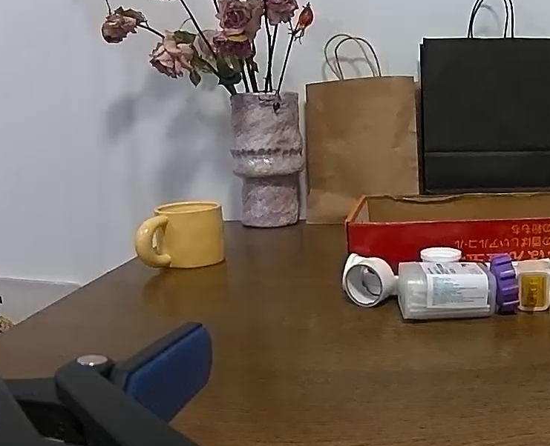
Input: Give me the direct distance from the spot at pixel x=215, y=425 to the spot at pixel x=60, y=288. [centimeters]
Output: 104.3 centimeters
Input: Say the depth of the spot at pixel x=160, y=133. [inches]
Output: 44.8 inches
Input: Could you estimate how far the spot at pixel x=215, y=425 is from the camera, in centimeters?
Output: 34.0 centimeters
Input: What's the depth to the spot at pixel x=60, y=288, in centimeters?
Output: 126.5 centimeters
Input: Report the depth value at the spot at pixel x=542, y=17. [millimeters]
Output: 910 millimeters
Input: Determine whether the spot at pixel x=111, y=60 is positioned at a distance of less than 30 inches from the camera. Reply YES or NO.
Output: NO
